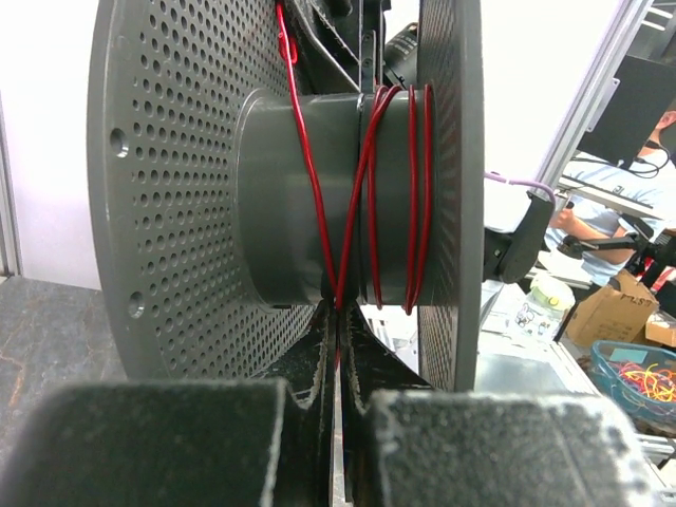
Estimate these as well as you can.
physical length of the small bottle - 0.16 meters.
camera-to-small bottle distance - 1.00 meters.
